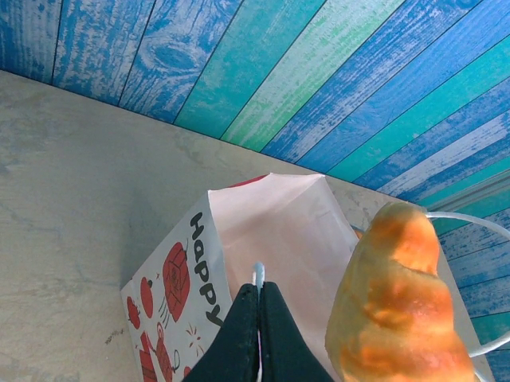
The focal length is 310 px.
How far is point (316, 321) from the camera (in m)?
0.283
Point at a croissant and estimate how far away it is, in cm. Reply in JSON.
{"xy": [390, 332], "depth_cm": 13.3}
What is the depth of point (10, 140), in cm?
38.2
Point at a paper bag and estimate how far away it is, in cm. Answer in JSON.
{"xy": [284, 222], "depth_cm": 29.6}
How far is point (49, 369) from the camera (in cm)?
30.5
